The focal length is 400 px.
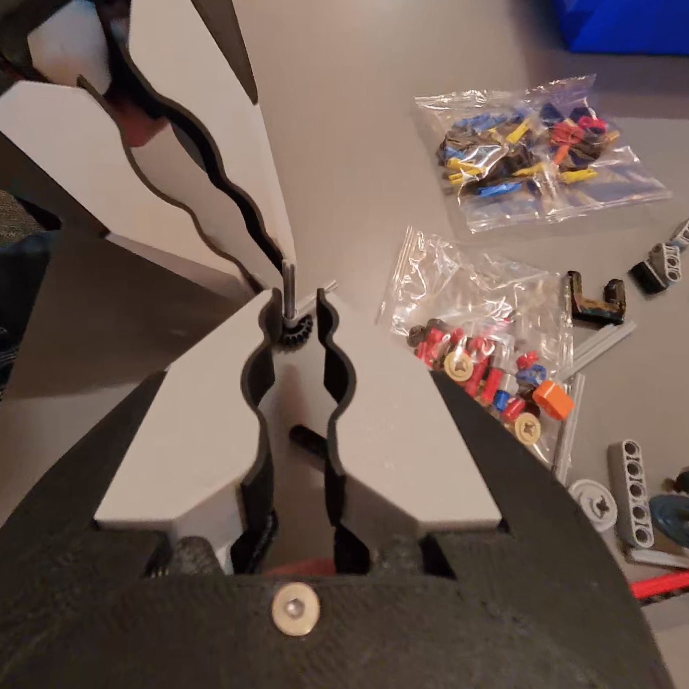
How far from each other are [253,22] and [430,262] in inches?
8.26

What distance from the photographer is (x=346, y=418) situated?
0.083 metres

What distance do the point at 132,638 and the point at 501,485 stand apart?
0.059m

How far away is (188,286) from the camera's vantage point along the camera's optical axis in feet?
0.614

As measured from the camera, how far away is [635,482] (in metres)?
0.174

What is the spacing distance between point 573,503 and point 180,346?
6.14 inches

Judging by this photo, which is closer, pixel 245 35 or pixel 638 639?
pixel 638 639

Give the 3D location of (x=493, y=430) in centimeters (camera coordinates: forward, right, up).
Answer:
(8.4, 2.9, -1.7)

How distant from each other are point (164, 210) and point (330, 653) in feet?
0.403

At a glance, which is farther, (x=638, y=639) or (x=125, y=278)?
(x=125, y=278)

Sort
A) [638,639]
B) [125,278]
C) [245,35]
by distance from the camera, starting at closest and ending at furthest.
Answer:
[638,639] < [125,278] < [245,35]

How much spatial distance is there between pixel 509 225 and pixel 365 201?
0.241 ft

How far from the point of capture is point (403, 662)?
47 mm

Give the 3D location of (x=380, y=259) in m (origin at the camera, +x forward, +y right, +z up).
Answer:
(0.205, 0.017, 0.044)

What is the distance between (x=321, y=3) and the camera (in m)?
0.269

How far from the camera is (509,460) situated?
7.8 cm

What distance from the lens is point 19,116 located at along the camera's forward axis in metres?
0.096

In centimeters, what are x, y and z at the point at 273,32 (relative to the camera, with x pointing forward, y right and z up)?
(25.4, -4.8, 20.7)

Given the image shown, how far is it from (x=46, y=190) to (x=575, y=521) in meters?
0.145

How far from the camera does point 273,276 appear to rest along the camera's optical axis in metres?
0.194

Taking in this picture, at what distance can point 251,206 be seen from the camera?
138mm

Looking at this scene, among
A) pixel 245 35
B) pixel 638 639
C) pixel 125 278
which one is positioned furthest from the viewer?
pixel 245 35

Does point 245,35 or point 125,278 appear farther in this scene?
point 245,35
